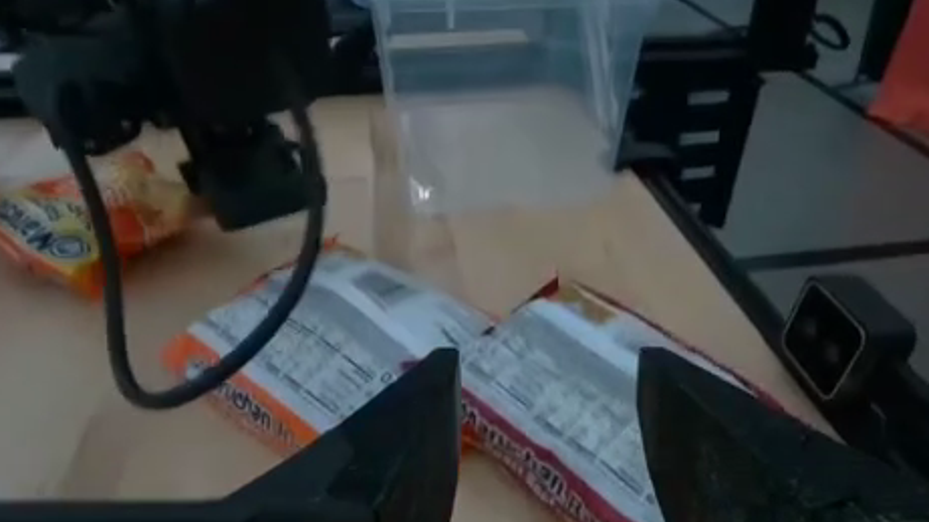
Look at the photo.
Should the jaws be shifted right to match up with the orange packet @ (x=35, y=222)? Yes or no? no
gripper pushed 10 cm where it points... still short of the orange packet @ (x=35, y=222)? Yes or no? yes
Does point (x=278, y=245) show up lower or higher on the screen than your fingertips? higher
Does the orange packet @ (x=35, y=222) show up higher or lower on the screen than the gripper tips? higher
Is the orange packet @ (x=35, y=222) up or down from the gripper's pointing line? down
